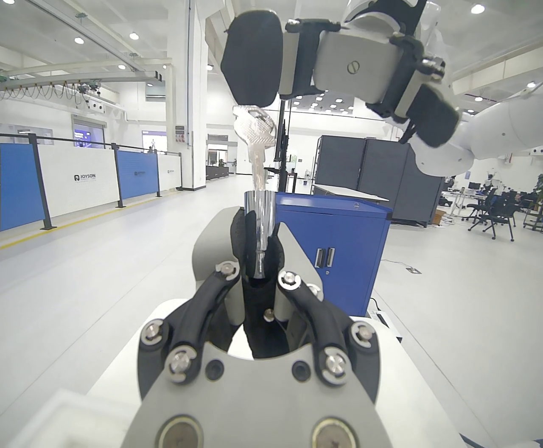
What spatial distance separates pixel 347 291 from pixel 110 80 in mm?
7356

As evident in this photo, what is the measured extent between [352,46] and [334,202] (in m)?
1.136

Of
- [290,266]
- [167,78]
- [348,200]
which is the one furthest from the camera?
[167,78]

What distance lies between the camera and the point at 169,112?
5.164m

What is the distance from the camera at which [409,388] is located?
13.66 inches

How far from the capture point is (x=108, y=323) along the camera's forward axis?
116.7 centimetres

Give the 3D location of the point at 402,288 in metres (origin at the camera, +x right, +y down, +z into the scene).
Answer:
(1.355, 0.577, 1.878)

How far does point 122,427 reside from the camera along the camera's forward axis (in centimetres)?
23.7

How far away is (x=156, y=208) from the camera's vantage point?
3.987 metres

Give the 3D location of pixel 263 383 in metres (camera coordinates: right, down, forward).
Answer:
(0.001, 0.043, 0.055)

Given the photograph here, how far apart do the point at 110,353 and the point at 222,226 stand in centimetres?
131.3

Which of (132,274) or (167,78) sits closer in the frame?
(132,274)

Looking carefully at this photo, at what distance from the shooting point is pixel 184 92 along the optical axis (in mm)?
4792

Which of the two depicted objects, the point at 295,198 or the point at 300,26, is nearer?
the point at 300,26

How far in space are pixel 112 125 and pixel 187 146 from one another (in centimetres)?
240.8

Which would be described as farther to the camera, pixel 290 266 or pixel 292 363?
pixel 290 266

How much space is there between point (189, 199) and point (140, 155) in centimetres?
139.0

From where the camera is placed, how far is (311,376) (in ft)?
0.187

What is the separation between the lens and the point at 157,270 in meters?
1.805

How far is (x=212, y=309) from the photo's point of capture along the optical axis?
7.8 cm

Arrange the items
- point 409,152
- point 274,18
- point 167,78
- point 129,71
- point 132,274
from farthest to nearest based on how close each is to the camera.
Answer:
point 129,71, point 167,78, point 409,152, point 132,274, point 274,18

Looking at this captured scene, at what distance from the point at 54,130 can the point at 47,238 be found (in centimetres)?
394.3

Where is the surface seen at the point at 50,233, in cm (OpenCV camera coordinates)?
(-261.7, 8.0, 238.0)
